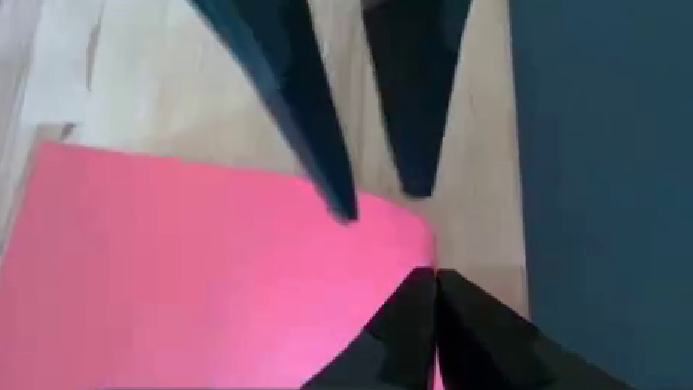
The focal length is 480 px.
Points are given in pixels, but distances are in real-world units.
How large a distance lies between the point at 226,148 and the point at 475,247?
0.143m

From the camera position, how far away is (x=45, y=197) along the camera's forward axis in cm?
28.7

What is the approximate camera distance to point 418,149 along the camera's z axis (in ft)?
0.383

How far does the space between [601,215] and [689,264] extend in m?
0.043

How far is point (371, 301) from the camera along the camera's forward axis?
0.748 ft

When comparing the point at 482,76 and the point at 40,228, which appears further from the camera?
the point at 40,228

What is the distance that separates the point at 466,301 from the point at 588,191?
6.41 inches

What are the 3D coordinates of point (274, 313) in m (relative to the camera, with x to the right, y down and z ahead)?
(-0.034, 0.058, 0.237)

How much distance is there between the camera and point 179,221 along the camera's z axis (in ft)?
0.862

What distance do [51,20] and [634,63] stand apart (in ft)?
1.120

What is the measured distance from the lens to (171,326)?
0.247 meters

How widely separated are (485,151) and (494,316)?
16.8cm

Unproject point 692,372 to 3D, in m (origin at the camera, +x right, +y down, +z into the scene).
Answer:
(0.148, 0.076, 0.187)

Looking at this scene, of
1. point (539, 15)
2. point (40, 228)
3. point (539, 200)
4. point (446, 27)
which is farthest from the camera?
point (40, 228)

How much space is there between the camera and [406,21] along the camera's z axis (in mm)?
111

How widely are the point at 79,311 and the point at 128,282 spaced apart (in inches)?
1.19

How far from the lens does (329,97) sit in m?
0.107

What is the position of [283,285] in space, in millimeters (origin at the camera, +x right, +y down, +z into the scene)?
(-30, 45, 240)

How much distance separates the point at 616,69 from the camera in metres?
0.226

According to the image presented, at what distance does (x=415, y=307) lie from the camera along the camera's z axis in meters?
0.081

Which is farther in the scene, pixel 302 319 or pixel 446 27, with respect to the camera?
pixel 302 319

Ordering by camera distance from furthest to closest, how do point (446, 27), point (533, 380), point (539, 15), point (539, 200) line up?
point (539, 15) → point (539, 200) → point (446, 27) → point (533, 380)

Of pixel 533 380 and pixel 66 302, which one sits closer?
pixel 533 380
